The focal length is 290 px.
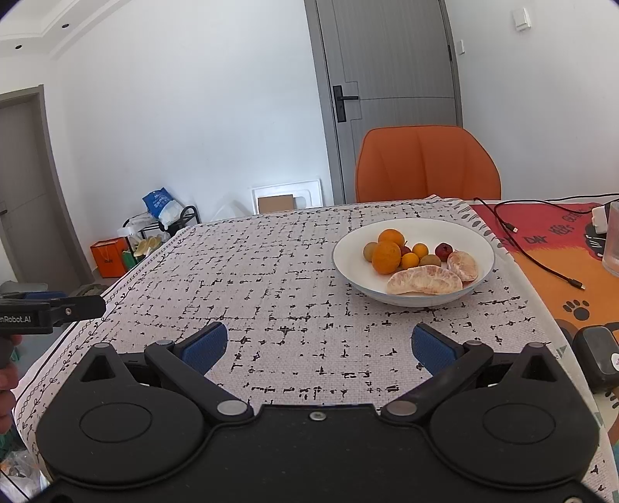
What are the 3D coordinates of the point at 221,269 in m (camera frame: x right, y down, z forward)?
(-0.151, 0.021, 0.442)

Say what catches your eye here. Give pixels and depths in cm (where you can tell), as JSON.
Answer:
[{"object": "orange chair", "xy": [428, 165], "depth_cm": 85.1}, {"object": "white bowl", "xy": [480, 242], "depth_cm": 33.9}, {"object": "black cable", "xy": [542, 267]}]

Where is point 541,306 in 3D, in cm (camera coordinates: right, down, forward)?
(24.6, 5.5, 24.4)

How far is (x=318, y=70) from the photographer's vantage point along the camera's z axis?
1500mm

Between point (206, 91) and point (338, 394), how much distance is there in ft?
6.550

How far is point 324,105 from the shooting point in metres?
1.600

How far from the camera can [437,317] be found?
28.3 centimetres

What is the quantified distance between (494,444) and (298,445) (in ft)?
0.126

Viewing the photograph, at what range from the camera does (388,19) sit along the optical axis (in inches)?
50.88

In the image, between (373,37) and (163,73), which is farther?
(163,73)

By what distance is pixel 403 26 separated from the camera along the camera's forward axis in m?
1.300

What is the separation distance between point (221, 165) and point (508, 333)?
6.411ft

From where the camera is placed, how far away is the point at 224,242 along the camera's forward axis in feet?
1.811

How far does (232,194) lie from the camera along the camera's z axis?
6.346ft

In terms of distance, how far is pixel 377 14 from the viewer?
128.1 centimetres

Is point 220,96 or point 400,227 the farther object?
point 220,96

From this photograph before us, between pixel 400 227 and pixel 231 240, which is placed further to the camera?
pixel 231 240

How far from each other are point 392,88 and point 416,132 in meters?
0.901
